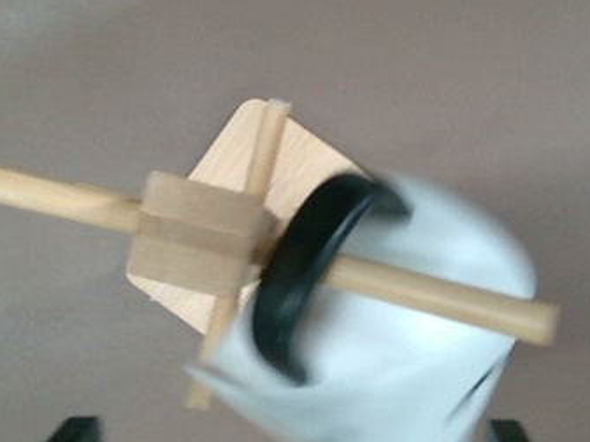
Query: Distance of the cup at (387, 388) from the lens? Reply in plain English.
Result: Looking through the camera, the cup at (387, 388) is about 21 centimeters away.
Query: Identify the one closer to the camera: the spot at pixel (439, 281) or the spot at pixel (559, 383). Reply in plain English.
Result: From the camera's viewpoint, the closer of the spot at pixel (439, 281) and the spot at pixel (559, 383) is the spot at pixel (439, 281).
Query: Which is nearer to us in this shot, the spot at pixel (41, 48) or the spot at pixel (343, 274)? Reply in plain English.
Result: The spot at pixel (41, 48) and the spot at pixel (343, 274) differ in depth, and the closer of them is the spot at pixel (343, 274).
Query: depth from camera for the spot at pixel (162, 256)
Reply in plain English.
Result: Judging by eye, the spot at pixel (162, 256) is 16 centimeters from the camera.
